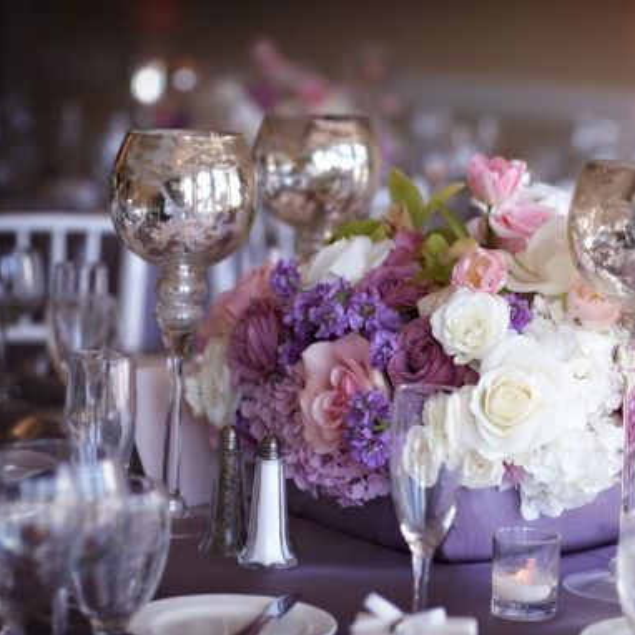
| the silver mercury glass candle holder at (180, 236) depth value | 2.28 m. |
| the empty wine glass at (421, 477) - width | 0.05 m. |
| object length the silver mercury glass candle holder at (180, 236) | 0.36 m. |
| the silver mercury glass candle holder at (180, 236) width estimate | 0.11 m. |
